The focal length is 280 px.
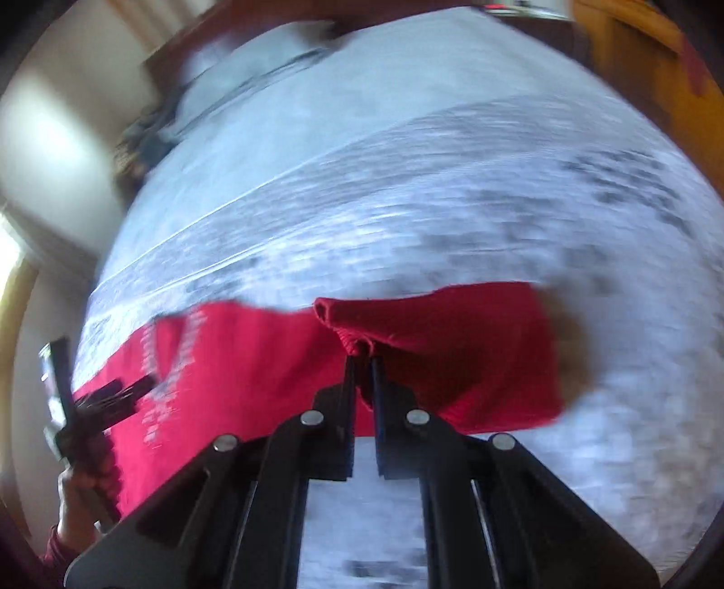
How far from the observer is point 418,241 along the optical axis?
10.68 inches

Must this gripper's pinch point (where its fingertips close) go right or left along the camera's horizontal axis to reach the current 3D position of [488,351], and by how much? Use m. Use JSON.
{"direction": "right", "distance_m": 0.081}

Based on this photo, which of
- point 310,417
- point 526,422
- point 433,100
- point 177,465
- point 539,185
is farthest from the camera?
point 433,100

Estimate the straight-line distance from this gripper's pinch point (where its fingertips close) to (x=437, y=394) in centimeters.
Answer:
6.4

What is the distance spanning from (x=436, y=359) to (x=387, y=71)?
0.680 metres

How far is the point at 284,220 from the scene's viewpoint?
395 millimetres

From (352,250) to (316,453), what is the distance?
25.7 cm

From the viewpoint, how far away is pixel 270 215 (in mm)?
420

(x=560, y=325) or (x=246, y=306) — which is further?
(x=246, y=306)

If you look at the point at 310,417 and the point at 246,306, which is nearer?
the point at 310,417

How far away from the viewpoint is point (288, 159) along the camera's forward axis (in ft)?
1.567

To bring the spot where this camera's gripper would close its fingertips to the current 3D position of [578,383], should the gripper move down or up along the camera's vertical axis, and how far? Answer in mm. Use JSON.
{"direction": "down", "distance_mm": 28}

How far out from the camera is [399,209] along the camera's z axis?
301mm

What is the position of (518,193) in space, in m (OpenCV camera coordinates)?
(0.162, -0.108, 0.242)

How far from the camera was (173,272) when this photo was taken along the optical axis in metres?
0.497

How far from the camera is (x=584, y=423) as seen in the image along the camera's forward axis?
13.9 centimetres

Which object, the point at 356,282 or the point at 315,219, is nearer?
the point at 356,282

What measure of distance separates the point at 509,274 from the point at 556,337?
69 mm

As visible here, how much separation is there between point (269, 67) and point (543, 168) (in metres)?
1.104

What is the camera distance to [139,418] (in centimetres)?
34.3

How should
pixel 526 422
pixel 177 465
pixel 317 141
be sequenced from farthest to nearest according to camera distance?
pixel 317 141
pixel 177 465
pixel 526 422

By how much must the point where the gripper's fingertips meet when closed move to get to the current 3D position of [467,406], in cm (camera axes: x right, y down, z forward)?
(6.7, 3.5, 3.3)

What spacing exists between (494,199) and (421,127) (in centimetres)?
18.9

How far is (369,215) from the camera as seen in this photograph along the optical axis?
12.57 inches

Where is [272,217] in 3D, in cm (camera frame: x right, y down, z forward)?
(-14.6, -12.8, 41.5)

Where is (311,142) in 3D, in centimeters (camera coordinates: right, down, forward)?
(-10.1, -30.1, 47.2)

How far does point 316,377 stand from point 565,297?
234mm
